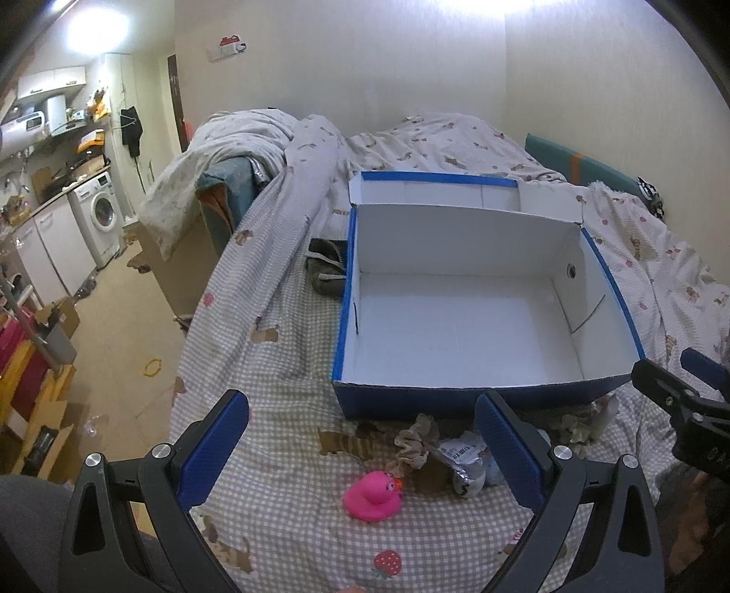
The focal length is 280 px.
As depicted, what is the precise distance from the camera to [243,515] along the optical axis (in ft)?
0.637

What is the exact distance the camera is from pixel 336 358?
0.714 feet

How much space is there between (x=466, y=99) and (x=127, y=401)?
250.7 cm

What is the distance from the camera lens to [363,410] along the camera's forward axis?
261 mm

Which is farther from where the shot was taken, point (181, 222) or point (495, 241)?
point (181, 222)

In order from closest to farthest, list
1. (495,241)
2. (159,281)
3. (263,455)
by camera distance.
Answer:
(263,455)
(495,241)
(159,281)

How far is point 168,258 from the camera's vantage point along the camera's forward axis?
65.6cm

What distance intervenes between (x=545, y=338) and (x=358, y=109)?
5.485 ft

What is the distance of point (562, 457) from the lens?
0.058m

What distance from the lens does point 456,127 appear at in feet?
3.769

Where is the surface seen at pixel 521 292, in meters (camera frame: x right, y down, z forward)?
(0.248, -0.028, 0.389)

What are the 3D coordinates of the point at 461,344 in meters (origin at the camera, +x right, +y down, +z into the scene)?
(0.128, 0.044, 0.347)

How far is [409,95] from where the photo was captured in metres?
1.359

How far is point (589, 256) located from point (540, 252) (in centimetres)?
8.2

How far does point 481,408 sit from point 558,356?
0.318m

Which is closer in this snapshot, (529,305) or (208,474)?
(208,474)

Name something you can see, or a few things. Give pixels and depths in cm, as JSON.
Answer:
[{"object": "pink rubber duck", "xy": [372, 496], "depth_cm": 18.5}, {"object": "bed", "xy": [274, 456], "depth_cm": 25.7}]

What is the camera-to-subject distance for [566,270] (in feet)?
1.181
